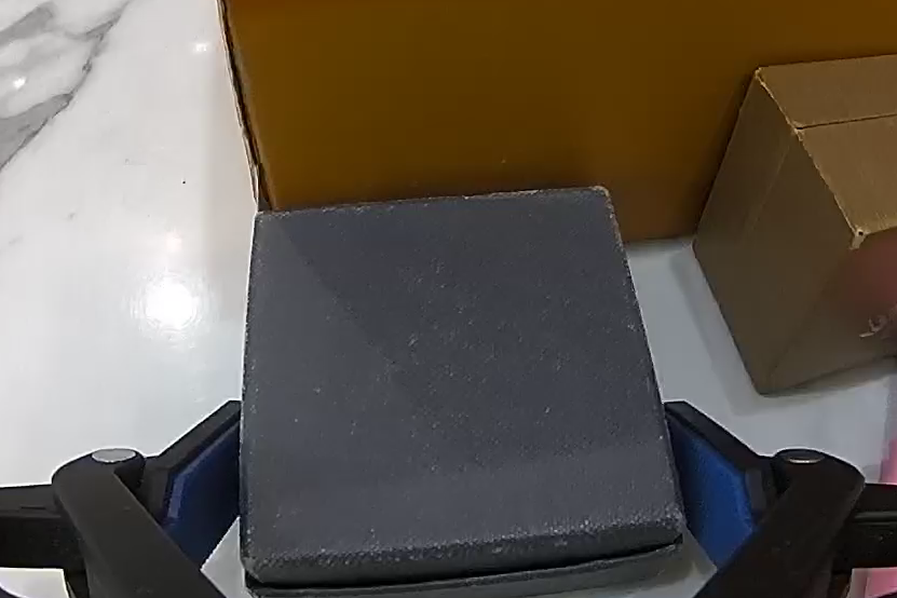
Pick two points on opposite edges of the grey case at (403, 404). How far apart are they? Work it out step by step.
True size: about 6.5 cm
Edges: (241, 418), (656, 383)
Size in the image = sqrt((656 - 241)^2 + (418 - 383)^2) = 416 px
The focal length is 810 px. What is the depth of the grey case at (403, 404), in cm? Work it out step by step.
Depth = focal length * true size / size in the image = 810 * 6.5 / 416 = 12.7 cm
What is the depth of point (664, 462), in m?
0.116
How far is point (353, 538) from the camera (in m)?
0.111
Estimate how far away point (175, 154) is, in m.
0.210
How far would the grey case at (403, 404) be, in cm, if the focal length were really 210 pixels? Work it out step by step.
Depth = focal length * true size / size in the image = 210 * 6.5 / 416 = 3.3 cm
